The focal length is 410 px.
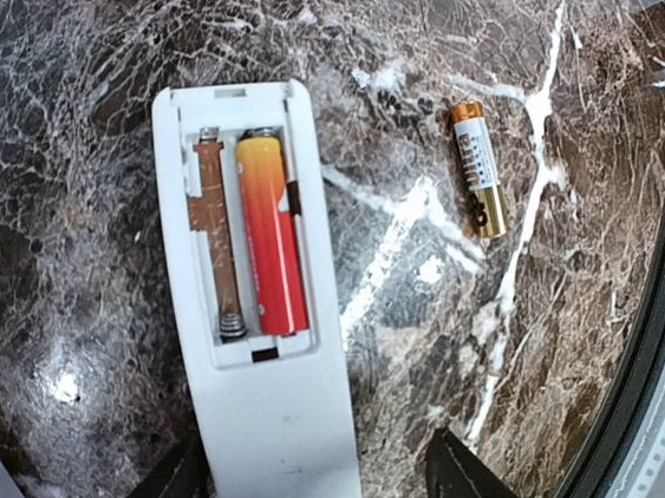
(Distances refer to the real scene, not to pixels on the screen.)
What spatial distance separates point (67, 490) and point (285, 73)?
13.5 centimetres

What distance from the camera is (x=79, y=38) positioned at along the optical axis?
0.085 metres

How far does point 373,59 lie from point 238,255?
7.4 centimetres

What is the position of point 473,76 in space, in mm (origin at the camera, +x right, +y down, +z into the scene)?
(50, -60, 127)

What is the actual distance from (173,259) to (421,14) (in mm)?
112

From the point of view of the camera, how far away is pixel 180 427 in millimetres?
96

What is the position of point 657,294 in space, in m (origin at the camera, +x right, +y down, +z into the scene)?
(0.179, 0.026, 0.173)

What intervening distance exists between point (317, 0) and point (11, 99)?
94 mm

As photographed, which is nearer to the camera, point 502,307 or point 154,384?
point 154,384

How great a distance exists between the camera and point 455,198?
0.123m

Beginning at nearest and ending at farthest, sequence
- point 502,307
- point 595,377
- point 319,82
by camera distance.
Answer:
point 319,82
point 502,307
point 595,377

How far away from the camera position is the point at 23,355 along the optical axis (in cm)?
8.2

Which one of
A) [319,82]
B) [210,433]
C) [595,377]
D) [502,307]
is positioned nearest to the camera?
[210,433]

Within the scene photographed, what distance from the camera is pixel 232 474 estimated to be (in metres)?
0.079

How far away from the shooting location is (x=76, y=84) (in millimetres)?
86

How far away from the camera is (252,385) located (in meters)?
0.081

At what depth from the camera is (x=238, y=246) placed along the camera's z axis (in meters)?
0.084

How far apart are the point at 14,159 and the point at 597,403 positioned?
240mm

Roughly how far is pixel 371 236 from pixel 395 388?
4.6 centimetres

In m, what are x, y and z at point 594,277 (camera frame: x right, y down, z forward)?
(0.113, 0.013, 0.150)

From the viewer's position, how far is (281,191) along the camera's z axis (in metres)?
0.085

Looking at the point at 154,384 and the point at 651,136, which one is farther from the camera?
the point at 651,136

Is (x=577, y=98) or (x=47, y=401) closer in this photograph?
(x=47, y=401)
